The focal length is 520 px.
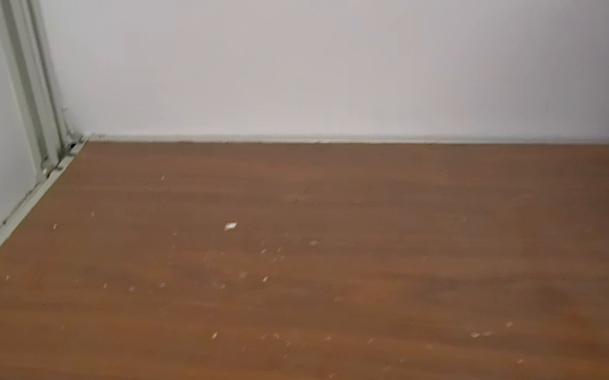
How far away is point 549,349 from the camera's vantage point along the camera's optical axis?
0.29 m

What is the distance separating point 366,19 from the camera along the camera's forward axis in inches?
18.98

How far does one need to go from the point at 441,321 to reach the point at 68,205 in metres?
0.28

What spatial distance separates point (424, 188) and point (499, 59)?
0.450 feet

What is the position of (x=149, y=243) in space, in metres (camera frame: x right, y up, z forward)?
(-0.108, -0.035, 0.349)

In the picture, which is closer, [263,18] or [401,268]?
[401,268]

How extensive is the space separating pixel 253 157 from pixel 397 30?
0.15 metres

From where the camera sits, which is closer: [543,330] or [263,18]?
[543,330]

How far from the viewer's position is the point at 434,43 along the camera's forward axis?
0.49 meters

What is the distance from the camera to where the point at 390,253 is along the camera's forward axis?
0.35 m

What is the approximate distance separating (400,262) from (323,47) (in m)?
0.22

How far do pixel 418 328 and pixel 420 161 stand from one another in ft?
0.64

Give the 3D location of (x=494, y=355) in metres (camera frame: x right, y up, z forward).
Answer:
(0.093, -0.080, 0.281)

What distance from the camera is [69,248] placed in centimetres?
33.8

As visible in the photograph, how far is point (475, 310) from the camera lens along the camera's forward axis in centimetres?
31.0

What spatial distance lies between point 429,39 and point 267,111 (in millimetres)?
146

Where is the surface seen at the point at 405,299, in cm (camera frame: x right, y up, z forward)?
(5.5, -6.1, 31.4)

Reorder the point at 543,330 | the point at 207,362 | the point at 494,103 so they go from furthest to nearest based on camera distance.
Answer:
the point at 494,103
the point at 543,330
the point at 207,362

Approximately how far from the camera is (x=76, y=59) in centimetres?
49.5

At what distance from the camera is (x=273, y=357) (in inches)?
10.50

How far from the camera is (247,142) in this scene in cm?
49.1

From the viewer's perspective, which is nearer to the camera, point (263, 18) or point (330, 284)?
point (330, 284)

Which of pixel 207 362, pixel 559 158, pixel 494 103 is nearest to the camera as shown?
pixel 207 362
